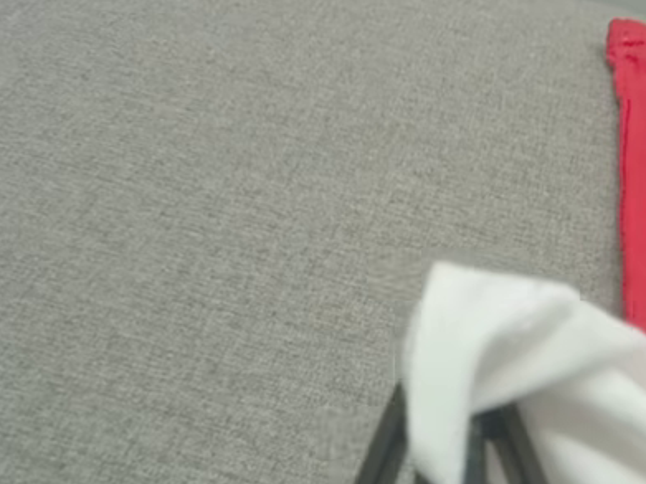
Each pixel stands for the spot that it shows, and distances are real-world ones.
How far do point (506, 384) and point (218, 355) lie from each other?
12.0 centimetres

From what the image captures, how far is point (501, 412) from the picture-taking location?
9.1 cm

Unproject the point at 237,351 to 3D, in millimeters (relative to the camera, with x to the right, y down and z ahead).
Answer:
(-21, 27, 202)

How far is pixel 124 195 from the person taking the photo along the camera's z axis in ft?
0.796

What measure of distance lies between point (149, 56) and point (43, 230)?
0.306ft

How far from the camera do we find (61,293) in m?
0.215

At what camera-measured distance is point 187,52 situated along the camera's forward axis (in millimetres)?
303

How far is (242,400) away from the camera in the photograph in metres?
0.191

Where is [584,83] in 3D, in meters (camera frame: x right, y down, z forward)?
(0.100, -0.061, 0.307)

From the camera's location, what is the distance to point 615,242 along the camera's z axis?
0.775 ft

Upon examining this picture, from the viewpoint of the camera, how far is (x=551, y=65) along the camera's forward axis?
31.6 cm

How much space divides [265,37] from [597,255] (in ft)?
0.499

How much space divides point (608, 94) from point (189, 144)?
156mm

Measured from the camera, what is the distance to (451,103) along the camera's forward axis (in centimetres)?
28.7

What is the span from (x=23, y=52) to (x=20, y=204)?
0.084 meters

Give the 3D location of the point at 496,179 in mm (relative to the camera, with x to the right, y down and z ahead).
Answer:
(56, -20, 256)

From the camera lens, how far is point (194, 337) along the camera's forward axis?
0.673 feet

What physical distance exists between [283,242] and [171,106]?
0.073 meters
